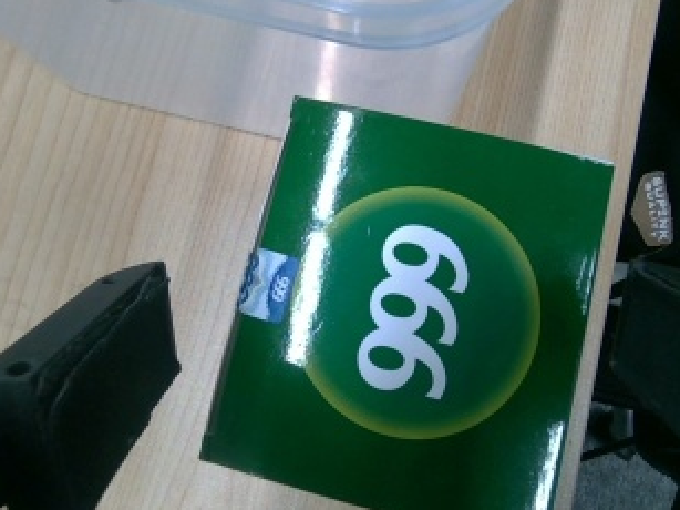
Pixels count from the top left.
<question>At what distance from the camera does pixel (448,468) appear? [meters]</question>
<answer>0.101 m</answer>
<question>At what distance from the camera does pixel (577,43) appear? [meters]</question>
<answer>0.191 m</answer>
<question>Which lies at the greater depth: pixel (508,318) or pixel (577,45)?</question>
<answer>pixel (577,45)</answer>
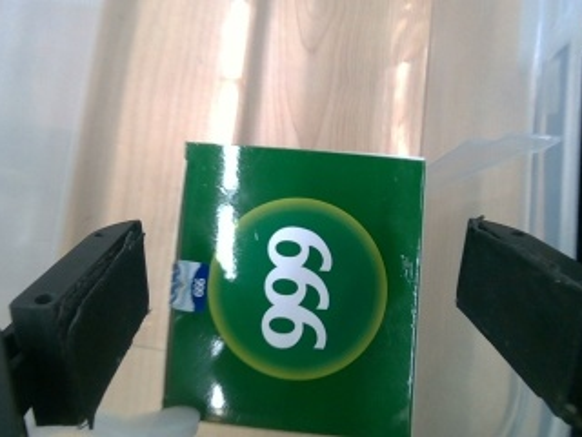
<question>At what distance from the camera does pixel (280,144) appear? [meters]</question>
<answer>0.212 m</answer>
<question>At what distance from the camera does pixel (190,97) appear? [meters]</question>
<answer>0.213 m</answer>
